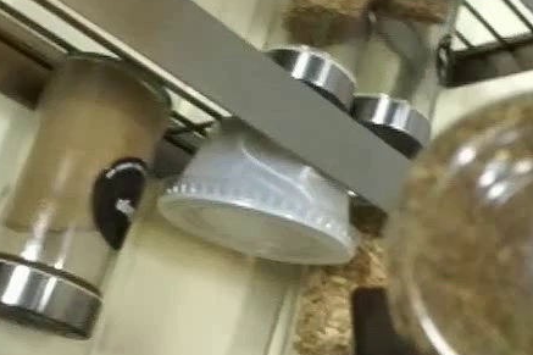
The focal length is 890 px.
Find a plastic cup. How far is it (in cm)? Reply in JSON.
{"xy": [260, 203], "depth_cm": 29.4}
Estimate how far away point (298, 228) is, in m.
0.304
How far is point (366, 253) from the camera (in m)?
0.356
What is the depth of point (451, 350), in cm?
10.6
